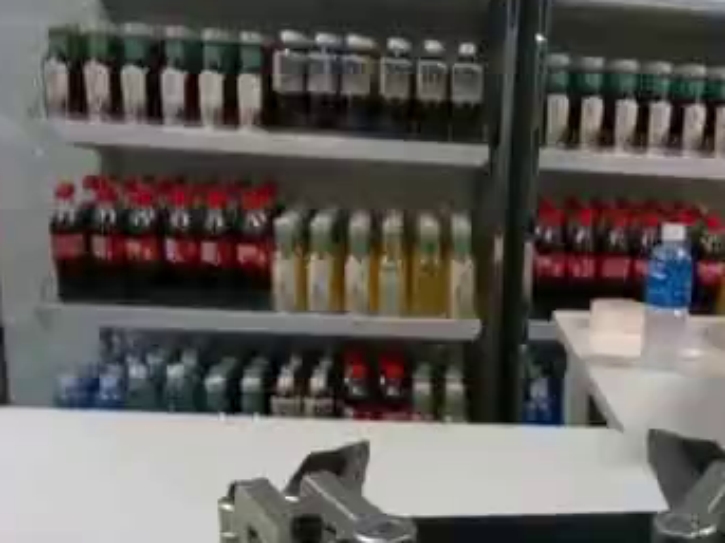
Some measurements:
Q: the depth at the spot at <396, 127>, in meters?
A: 1.478 m
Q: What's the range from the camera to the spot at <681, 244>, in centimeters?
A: 92.2 cm
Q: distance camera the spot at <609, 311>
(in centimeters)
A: 115.2 cm
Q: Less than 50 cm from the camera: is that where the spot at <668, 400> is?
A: no
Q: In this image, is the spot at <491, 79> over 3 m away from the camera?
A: no
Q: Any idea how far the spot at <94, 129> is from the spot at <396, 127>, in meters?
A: 0.581 m
